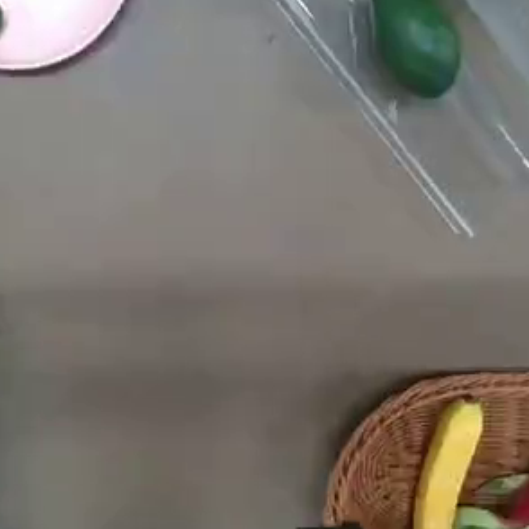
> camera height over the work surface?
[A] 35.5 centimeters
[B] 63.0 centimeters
B
